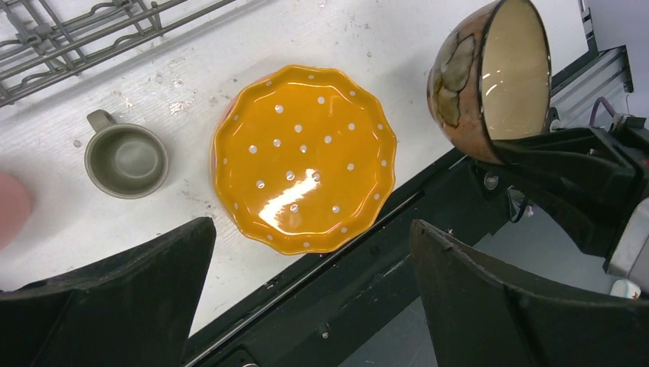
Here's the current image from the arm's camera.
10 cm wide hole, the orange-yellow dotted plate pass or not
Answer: No
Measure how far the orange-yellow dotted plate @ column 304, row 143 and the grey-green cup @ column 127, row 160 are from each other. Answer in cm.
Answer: 17.8
